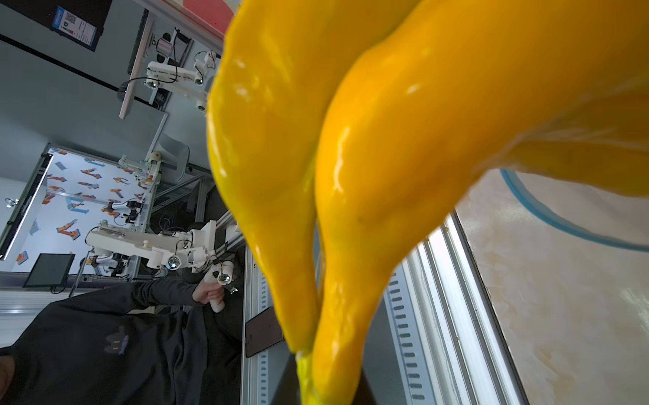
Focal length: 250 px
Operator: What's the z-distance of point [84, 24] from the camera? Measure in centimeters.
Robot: 58.3 cm
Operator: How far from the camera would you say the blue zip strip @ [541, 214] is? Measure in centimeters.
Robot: 26.4 cm
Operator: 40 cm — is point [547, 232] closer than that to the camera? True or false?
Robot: true
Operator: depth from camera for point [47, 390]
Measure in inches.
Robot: 25.6 in
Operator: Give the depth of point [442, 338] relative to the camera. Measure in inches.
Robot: 12.0 in
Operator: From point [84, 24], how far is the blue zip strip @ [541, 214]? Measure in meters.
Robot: 0.954 m
